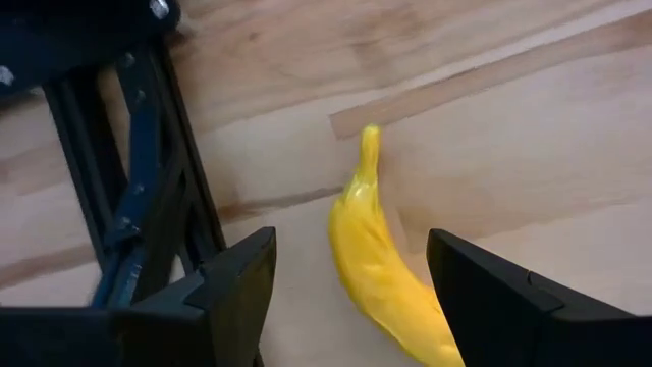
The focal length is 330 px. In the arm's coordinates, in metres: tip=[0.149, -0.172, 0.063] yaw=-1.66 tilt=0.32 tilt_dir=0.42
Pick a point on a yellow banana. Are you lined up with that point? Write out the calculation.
Yellow banana: pixel (385, 273)
Spot straight below the gripper: (366, 218)
Gap right in the picture ≈ 0.008 m
Gap up in the picture ≈ -0.025 m
Picture right, in the arm's axes = (cos(yaw), sin(yaw)) = (cos(-1.66), sin(-1.66)) = (-0.089, -0.996)
Picture up, in the arm's axes = (-sin(yaw), cos(yaw)) = (0.996, -0.089)
Move = gap right * picture right + gap up * picture up = 0.008 * (-0.089, -0.996) + (-0.025) * (0.996, -0.089) = (-0.026, -0.006) m
New position = tip + move = (0.149, -0.172) + (-0.026, -0.006) = (0.123, -0.178) m
Distance to move = sqrt((-0.026)^2 + (-0.006)^2) = 0.027 m
Lined up (within 0.02 m)? 0.027 >= 0.02, so no
